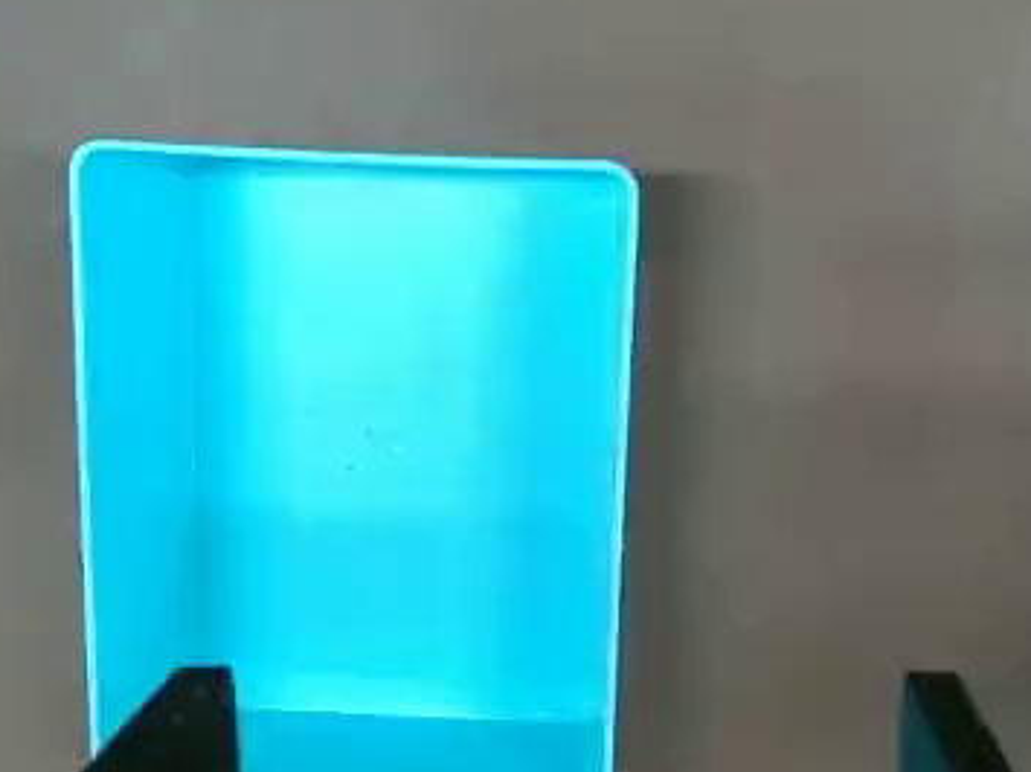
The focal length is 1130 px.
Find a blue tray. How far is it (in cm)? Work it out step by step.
Pixel: (355, 454)
Edge pixels: (79, 486), (624, 508)
Size in the image = √((624 − 79)² + (508 − 486)²) = 545 px
Physical size ≈ 26.2 cm
Depth = focal length × physical size ÷ size in the image = 1130 × 26.2 ÷ 545 = 54.3 cm
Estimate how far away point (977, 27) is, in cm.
55.7
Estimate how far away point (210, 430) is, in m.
0.593
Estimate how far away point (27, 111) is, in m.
0.565
